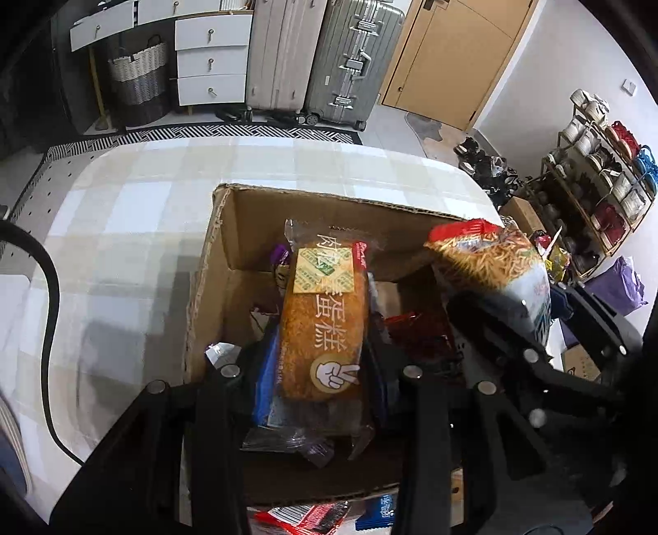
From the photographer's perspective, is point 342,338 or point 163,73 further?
point 163,73

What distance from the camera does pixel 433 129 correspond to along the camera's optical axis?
5.089 ft

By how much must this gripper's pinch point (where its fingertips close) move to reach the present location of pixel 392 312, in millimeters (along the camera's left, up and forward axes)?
(-65, -15, 91)

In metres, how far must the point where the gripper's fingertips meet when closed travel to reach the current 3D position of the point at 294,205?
0.072

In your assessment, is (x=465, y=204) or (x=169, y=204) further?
(x=465, y=204)

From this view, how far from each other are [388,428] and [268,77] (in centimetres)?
127.8

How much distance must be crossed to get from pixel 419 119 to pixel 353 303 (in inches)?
76.52

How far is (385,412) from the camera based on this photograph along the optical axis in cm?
6.7

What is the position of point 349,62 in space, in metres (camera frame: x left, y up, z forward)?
(-0.124, 0.884, 0.889)

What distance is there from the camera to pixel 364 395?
9.8 cm

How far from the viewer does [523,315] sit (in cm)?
8.2

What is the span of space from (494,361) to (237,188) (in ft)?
0.534

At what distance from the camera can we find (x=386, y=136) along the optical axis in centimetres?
129.4

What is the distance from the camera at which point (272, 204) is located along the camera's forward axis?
0.150 meters

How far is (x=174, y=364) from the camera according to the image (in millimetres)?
165

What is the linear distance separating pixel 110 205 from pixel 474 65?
86.20 inches

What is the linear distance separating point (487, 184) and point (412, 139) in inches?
20.79

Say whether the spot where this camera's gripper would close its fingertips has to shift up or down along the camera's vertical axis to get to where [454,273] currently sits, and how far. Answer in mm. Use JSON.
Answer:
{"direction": "up", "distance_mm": 28}

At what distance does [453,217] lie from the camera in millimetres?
162

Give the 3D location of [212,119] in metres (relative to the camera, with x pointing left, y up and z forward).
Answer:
(0.557, 0.706, 1.065)

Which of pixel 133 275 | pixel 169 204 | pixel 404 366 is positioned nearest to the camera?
pixel 404 366

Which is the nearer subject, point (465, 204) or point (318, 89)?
point (465, 204)

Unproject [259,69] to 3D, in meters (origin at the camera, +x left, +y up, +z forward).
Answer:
(0.285, 0.860, 0.893)

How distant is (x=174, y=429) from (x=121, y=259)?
0.712 feet

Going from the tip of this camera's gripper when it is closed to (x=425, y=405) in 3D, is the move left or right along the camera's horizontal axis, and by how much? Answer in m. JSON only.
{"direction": "right", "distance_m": 0.031}

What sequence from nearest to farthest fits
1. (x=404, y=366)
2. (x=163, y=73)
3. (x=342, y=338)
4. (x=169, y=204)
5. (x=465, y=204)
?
(x=404, y=366) → (x=342, y=338) → (x=169, y=204) → (x=465, y=204) → (x=163, y=73)

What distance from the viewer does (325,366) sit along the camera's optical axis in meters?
0.099
